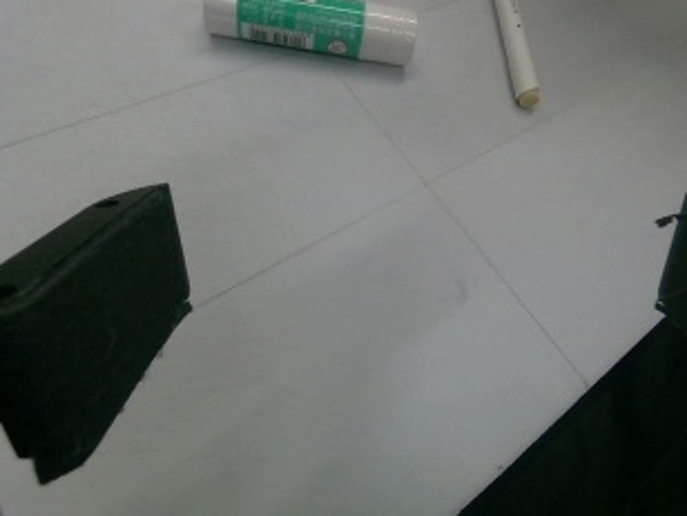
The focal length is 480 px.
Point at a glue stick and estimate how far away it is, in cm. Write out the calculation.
Position in the image: (253, 12)
Opposite edges: (207, 3), (413, 39)
Size in pixels = sqrt((413 - 207)^2 + (39 - 3)^2) = 209 px
Physical size: about 9.2 cm
Distance from the camera = focal length * physical size / size in pixels = 480 * 9.2 / 209 = 21.1 cm
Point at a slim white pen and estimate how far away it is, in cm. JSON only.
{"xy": [523, 74], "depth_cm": 25.2}
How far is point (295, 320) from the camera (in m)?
0.17
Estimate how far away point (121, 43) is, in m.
0.21
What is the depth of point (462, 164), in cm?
22.2
